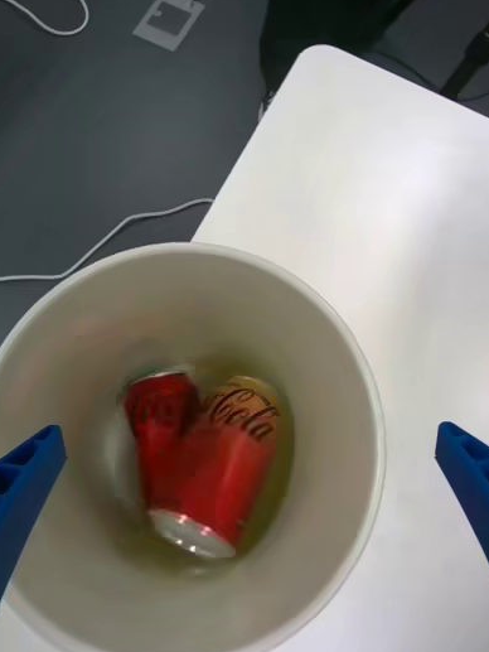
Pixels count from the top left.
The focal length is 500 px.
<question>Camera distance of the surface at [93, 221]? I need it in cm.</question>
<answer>136.9cm</answer>
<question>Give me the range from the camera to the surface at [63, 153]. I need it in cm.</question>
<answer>142.1cm</answer>
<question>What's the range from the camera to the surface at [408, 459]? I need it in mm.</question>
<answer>498mm</answer>
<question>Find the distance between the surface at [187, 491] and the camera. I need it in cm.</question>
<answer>33.4cm</answer>
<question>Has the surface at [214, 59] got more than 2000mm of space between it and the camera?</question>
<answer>nope</answer>
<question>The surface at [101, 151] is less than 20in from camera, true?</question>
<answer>nope</answer>
